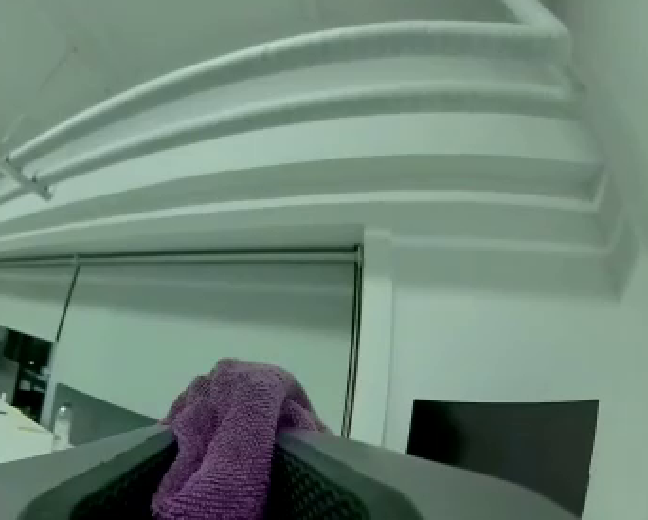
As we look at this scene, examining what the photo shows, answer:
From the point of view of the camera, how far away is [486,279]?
99.6 centimetres

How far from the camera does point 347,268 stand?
1261mm

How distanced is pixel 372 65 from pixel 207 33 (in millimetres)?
1141

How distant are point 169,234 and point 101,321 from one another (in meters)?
0.706

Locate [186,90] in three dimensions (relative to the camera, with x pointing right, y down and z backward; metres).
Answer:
(-0.393, -0.548, -0.759)

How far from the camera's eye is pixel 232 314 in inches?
47.95

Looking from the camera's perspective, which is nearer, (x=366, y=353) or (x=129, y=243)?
(x=366, y=353)

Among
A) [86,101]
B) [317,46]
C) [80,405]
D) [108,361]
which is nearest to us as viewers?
[317,46]

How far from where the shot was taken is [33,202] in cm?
131.5

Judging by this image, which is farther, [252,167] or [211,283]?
[211,283]

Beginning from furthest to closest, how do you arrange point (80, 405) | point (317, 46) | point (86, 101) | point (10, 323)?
point (86, 101), point (10, 323), point (80, 405), point (317, 46)

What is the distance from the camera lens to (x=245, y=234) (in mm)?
1192

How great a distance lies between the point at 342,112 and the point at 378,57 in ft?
0.680

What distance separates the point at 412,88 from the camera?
0.835 metres

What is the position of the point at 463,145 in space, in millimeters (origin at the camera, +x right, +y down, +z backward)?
(536, -421, -1071)

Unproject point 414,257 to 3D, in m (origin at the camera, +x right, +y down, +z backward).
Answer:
(0.317, -0.011, -1.051)

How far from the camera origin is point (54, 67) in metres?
1.399

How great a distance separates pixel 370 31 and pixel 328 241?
770 mm

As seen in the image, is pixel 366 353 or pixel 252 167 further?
pixel 252 167

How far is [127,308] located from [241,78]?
4.139 feet

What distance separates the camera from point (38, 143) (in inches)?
32.04

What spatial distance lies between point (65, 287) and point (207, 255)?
114.1 centimetres

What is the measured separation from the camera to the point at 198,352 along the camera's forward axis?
115.3 cm
